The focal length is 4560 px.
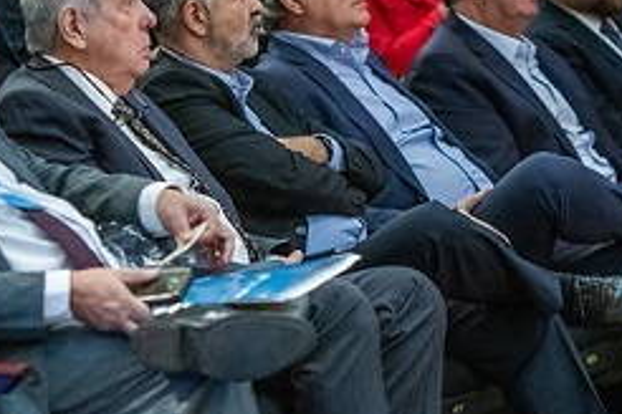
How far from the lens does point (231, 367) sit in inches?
206

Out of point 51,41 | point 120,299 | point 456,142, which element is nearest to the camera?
point 120,299

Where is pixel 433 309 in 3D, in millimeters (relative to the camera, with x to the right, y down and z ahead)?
(165, 137, 6130)

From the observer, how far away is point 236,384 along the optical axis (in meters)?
5.36

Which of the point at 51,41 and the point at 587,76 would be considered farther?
the point at 587,76

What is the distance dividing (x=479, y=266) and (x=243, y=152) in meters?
0.43

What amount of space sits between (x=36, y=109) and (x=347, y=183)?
0.89m

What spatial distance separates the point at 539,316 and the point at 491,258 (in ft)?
0.55

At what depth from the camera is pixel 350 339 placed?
5.78 m

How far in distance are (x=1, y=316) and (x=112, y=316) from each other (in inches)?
5.7

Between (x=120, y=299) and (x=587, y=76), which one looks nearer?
(x=120, y=299)

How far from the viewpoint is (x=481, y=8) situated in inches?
310

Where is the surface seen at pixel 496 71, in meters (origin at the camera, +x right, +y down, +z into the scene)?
(0.32, -0.23, 7.76)

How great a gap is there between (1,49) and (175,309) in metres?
1.90

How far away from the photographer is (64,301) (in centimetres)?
533

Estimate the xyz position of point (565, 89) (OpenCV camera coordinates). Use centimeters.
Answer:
(45, -21, 802)

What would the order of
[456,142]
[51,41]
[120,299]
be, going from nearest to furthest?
[120,299] → [51,41] → [456,142]

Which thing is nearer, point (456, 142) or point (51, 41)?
point (51, 41)

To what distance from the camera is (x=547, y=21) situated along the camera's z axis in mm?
8364

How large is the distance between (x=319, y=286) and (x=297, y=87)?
1.52 m

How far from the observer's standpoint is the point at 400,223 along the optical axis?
654 cm

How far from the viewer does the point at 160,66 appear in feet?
22.4

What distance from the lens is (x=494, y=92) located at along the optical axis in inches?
302
